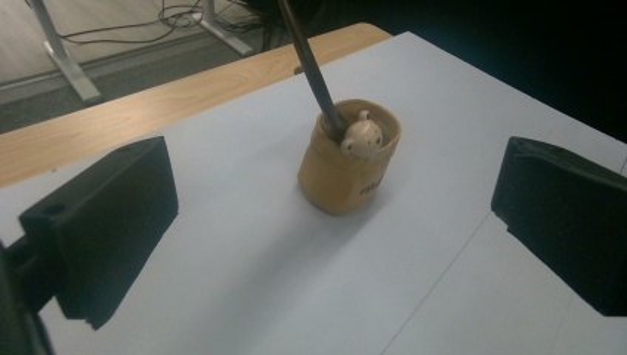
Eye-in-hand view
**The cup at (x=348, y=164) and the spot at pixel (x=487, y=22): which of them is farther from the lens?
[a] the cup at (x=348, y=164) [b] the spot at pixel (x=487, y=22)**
b

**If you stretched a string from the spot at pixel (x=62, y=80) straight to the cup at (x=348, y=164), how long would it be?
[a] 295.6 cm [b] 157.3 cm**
b

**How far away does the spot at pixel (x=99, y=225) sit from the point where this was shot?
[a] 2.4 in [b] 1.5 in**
a

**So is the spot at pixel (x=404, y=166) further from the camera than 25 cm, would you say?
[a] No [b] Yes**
b

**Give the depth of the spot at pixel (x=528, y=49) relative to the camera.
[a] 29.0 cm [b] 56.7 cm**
b

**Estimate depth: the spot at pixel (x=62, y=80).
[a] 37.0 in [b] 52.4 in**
b

